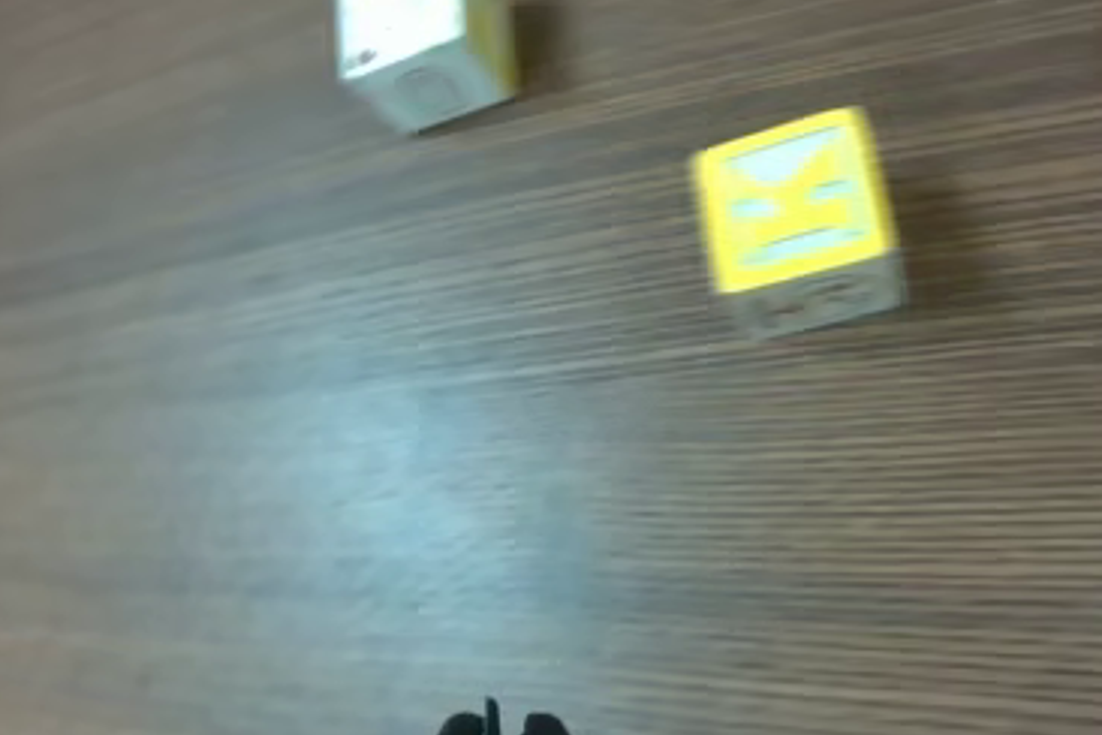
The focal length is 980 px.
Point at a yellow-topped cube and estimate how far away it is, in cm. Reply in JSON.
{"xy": [799, 227], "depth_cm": 17.5}
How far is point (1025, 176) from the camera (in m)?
0.188
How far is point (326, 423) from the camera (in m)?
0.246
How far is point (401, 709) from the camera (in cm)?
21.9
